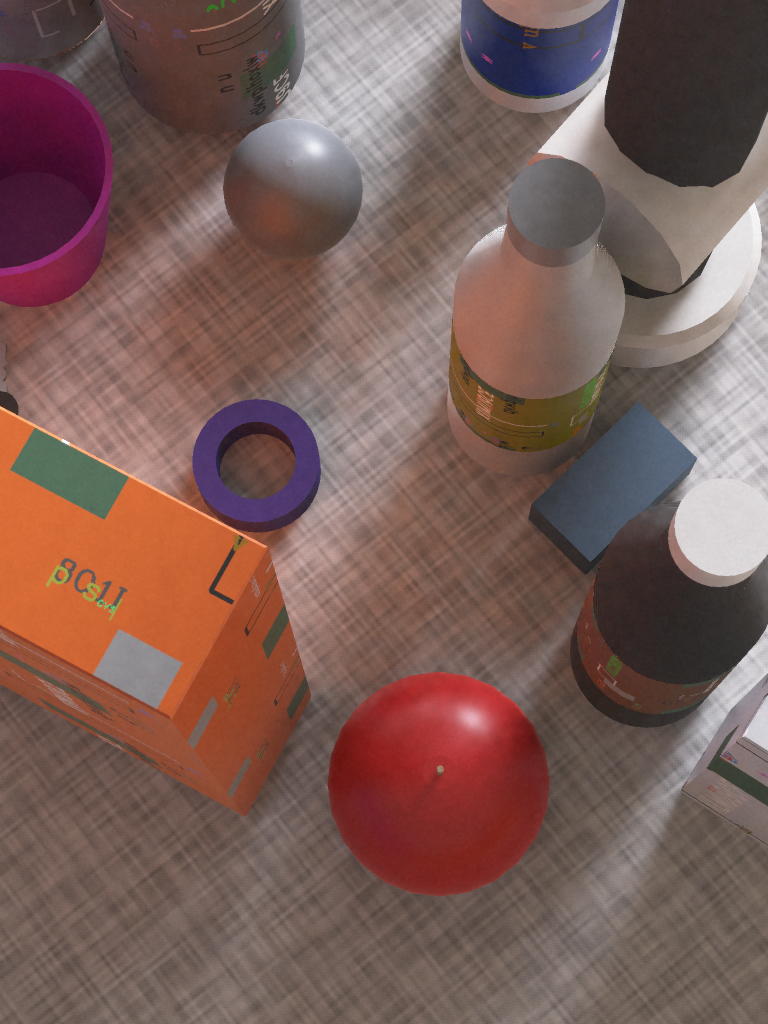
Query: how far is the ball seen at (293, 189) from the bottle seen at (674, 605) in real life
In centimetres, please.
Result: 26.0
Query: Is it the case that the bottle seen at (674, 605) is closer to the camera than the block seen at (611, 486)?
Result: Yes.
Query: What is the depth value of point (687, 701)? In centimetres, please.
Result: 82.3
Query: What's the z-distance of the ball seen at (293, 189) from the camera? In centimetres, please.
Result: 88.1
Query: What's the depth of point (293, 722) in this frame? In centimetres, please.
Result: 87.6
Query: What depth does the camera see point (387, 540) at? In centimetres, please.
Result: 90.5
